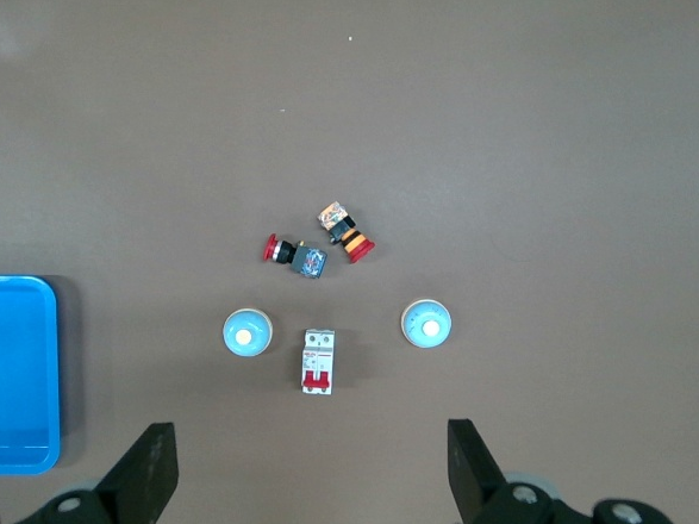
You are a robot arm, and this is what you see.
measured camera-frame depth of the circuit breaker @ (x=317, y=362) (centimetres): 55.3
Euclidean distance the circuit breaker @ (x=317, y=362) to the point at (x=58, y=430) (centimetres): 36.0
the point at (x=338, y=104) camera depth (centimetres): 60.1
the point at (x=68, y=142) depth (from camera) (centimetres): 60.4
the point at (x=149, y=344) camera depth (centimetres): 61.7
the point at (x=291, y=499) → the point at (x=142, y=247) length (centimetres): 39.8
